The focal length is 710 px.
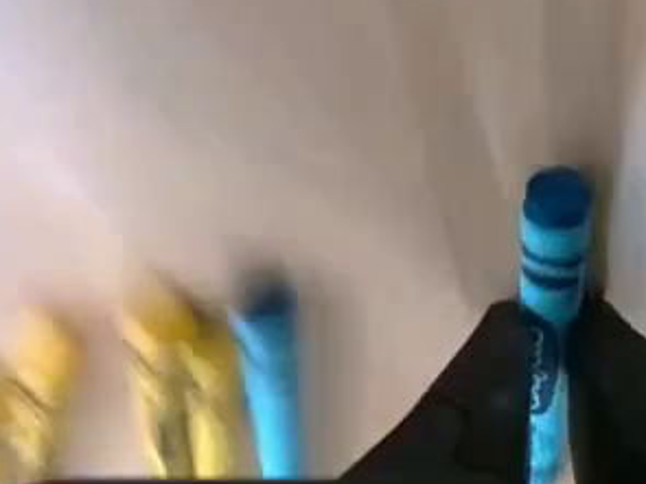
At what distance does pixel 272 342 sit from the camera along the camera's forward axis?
0.11 meters

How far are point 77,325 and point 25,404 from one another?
0.03 meters

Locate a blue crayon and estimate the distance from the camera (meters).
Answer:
(548,287), 0.090 meters

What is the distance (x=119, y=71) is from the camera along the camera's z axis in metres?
0.08

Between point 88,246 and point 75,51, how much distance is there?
33mm

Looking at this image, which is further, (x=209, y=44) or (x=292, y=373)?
(x=292, y=373)

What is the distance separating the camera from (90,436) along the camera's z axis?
153mm

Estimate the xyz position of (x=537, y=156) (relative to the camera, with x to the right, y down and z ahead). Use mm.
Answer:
(25, -10, 81)

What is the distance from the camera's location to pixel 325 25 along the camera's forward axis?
0.243ft

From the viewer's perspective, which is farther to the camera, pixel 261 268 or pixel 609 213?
pixel 261 268

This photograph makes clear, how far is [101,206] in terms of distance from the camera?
0.334 ft

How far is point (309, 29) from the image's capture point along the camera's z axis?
0.246ft

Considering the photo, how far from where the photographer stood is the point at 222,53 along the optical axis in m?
0.08

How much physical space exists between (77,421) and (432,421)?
9.9 centimetres

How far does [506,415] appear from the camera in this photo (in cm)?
6.8

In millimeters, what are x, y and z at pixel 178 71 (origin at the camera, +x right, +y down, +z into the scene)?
(-15, -19, 82)

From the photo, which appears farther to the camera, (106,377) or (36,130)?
(106,377)

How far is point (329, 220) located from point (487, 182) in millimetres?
22
